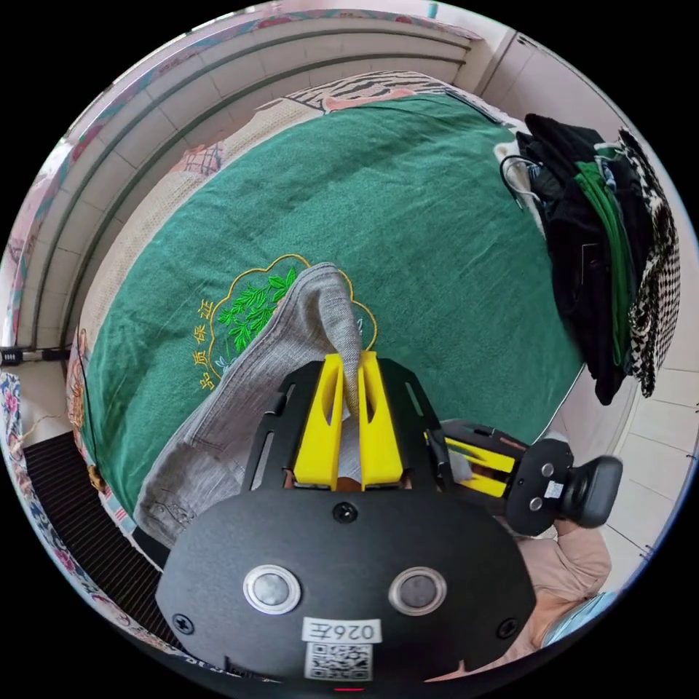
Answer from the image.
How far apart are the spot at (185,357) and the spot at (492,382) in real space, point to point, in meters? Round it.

0.58

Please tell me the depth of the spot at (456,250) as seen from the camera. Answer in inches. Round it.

12

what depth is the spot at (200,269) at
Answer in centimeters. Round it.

30

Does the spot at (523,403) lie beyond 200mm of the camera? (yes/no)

Yes

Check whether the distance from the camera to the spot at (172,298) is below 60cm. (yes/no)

Yes

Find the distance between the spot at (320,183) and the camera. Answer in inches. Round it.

12

